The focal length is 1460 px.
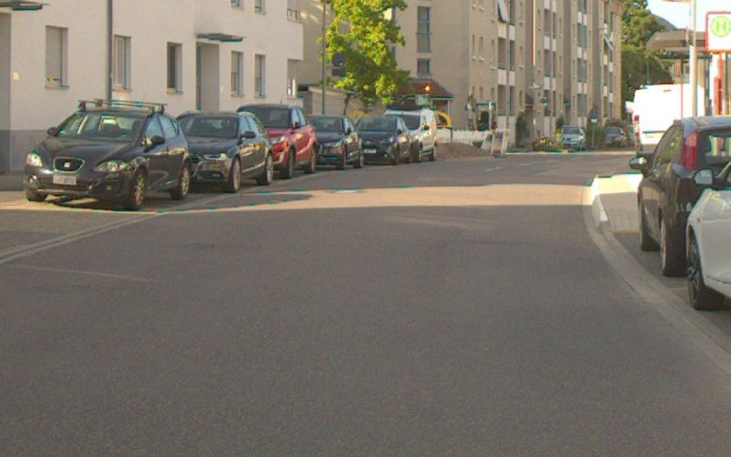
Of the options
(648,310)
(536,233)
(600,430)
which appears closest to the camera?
(600,430)

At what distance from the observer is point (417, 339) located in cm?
994

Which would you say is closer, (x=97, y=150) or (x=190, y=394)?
(x=190, y=394)

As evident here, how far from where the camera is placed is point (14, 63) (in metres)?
32.8

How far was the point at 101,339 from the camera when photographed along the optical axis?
9.77 meters

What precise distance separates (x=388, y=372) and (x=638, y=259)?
703 cm

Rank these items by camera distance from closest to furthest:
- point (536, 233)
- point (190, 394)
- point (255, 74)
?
point (190, 394)
point (536, 233)
point (255, 74)

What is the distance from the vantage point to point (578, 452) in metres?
6.61

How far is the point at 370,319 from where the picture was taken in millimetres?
10819

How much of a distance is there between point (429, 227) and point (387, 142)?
83.3ft

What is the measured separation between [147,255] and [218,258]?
89 cm

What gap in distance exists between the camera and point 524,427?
7133 millimetres

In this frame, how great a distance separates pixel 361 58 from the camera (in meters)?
72.1

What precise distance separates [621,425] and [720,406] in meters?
0.76

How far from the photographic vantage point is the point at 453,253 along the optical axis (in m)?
15.8

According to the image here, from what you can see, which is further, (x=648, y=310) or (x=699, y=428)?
(x=648, y=310)

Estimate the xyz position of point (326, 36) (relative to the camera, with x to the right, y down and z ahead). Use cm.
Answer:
(-184, -868, 6925)

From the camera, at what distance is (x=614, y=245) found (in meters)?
17.0

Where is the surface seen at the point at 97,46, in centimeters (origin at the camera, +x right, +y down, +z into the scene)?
(-679, -440, 3697)

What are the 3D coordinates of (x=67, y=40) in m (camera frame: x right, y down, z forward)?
(-7.23, -4.35, 35.38)

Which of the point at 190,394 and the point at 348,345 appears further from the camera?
the point at 348,345

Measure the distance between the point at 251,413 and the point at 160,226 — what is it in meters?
12.0

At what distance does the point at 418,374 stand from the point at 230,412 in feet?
4.78
